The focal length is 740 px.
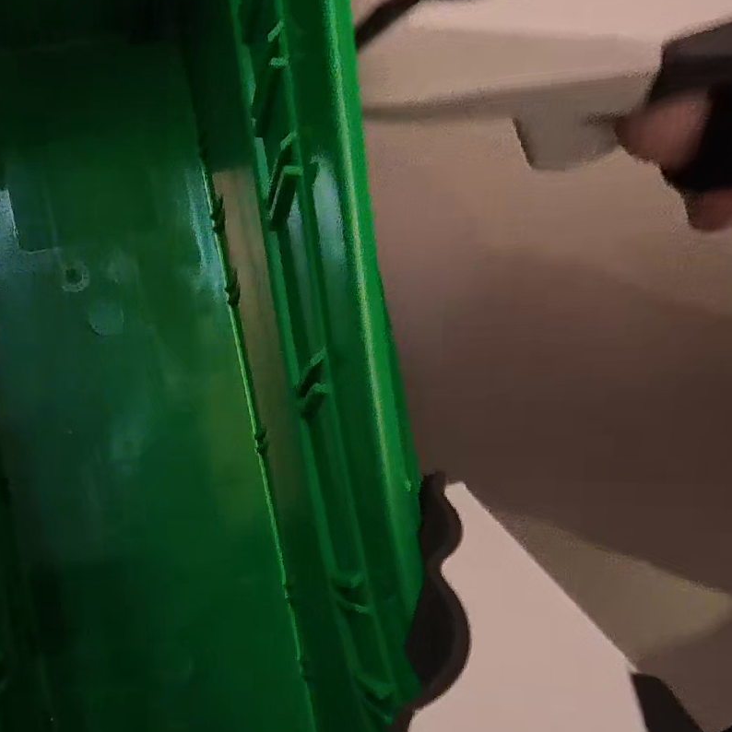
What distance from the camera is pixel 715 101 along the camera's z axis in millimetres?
175

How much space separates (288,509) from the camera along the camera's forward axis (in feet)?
0.629

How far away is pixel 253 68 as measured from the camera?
19.2 cm

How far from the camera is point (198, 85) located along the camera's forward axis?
0.228 meters

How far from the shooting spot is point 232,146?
207 millimetres

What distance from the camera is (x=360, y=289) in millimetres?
142

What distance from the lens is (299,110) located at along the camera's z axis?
0.167 m
